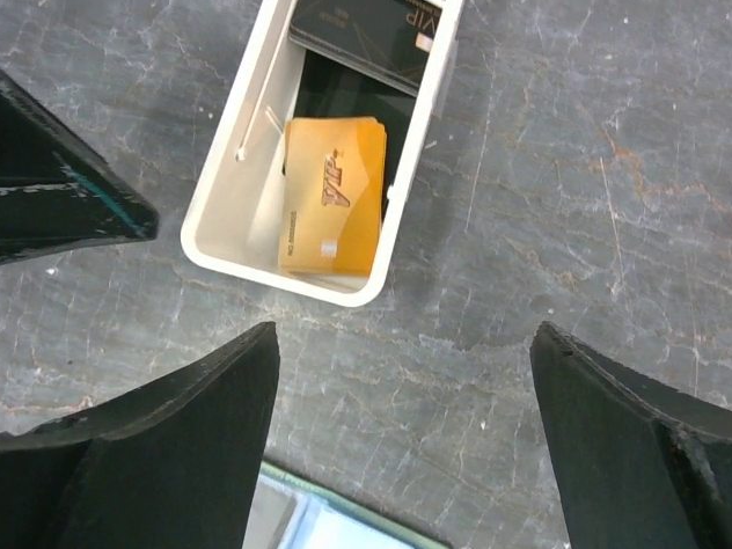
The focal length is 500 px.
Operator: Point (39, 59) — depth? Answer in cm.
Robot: About 33.3 centimetres from the camera.
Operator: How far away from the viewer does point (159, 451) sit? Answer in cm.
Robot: 8.1 centimetres.
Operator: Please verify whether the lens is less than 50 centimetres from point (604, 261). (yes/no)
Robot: Yes
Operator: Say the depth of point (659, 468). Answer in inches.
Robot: Looks like 2.7 inches.
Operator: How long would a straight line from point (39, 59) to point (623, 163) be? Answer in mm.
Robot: I get 369 millimetres.
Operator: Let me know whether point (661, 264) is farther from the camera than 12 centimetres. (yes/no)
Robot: Yes
